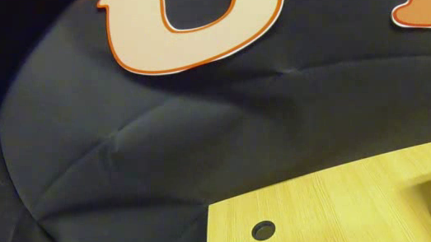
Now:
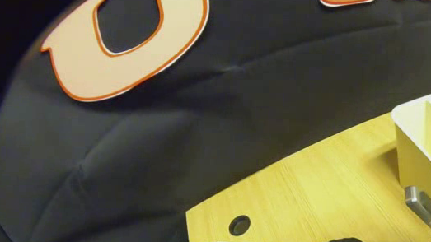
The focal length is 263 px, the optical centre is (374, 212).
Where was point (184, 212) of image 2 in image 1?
[207, 206]
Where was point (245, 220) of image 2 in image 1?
[270, 226]
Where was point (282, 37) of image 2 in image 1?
[347, 50]
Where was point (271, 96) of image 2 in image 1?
[323, 107]
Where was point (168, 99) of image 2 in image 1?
[220, 89]
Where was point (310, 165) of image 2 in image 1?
[345, 182]
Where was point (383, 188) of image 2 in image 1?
[414, 218]
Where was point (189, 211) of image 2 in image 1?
[212, 206]
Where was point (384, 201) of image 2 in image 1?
[413, 230]
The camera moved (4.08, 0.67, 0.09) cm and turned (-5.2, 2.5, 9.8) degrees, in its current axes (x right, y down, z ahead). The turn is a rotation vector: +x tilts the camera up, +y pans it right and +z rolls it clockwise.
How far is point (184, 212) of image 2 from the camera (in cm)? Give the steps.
Match in image 1: (207, 206)
Lens distortion: too large to triangulate
Depth by eye ≈ 57.9 cm
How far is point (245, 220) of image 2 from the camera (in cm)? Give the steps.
Match in image 1: (270, 226)
Lens distortion: too large to triangulate
Depth by eye ≈ 56.0 cm
